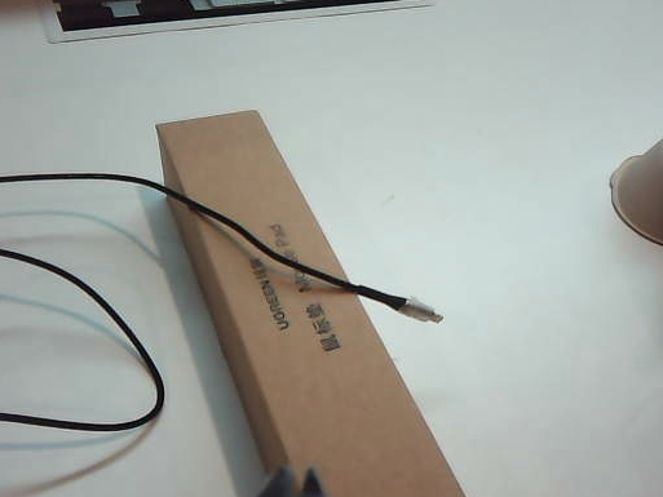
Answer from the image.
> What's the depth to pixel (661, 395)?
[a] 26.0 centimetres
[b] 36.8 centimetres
b
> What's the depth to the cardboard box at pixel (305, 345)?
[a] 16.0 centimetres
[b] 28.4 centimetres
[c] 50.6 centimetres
b
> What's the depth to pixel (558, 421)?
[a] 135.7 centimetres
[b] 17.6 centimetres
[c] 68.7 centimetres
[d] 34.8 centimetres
d
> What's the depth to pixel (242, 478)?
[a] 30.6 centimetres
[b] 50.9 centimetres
a
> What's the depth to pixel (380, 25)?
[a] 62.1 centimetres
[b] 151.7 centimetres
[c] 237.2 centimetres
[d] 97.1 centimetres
a
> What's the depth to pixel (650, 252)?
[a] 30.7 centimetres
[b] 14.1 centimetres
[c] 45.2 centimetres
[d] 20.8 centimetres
c
